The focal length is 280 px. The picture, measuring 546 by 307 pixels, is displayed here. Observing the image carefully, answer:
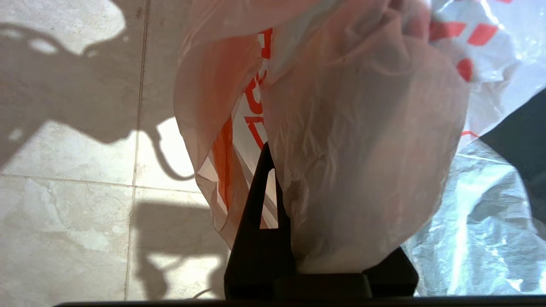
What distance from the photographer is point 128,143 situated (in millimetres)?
313

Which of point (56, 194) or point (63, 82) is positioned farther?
point (56, 194)

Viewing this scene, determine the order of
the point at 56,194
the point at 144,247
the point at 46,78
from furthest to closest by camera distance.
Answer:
the point at 144,247, the point at 56,194, the point at 46,78

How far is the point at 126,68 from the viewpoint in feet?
0.92

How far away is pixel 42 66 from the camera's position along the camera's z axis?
10.34 inches

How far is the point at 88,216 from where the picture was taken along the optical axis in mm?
341

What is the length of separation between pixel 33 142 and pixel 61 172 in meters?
0.04

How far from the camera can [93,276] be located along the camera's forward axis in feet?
1.26

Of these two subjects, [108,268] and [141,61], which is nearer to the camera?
[141,61]

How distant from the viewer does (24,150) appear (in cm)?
29.2

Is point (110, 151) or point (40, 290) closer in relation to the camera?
point (110, 151)

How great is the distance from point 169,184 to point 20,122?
16.0cm

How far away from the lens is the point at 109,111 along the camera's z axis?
0.29 m

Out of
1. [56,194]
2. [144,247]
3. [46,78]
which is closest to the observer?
[46,78]

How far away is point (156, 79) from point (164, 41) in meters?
0.04

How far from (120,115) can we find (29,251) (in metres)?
0.22

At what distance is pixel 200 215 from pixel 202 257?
7.6 cm

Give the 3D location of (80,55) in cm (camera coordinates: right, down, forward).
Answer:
(-18.6, -9.9, 26.5)

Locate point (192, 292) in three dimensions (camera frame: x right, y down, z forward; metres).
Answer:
(-0.128, 0.215, 0.439)

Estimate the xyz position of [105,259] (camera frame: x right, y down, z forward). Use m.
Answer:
(-0.229, 0.139, 0.375)

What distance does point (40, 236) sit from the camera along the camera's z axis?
0.34 metres

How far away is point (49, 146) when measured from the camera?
11.63 inches

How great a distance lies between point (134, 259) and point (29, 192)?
15.1 cm
